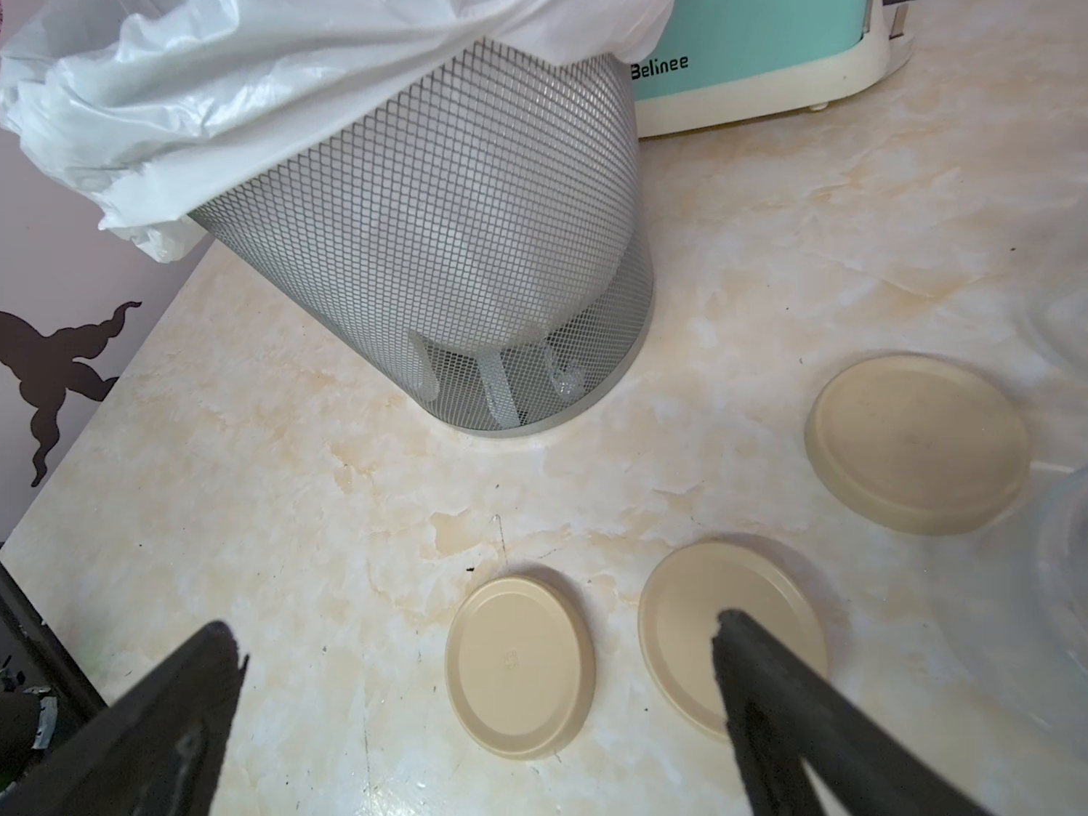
(1) If the white bin liner tows the round beige lid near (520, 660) behind it, which way is the pair heading in the image, left or right?
Solution: left
(2) Suppose the picture is mirrored top-to-bottom. Is the round beige lid then to the right or left of the white bin liner?
Solution: right
(3) Does reaching the white bin liner with the camera take a longer move than reaching the round beige lid?
Solution: no
(4) Scanning this photo from top to bottom, which of the white bin liner or the round beige lid do you reach last?
Solution: the round beige lid
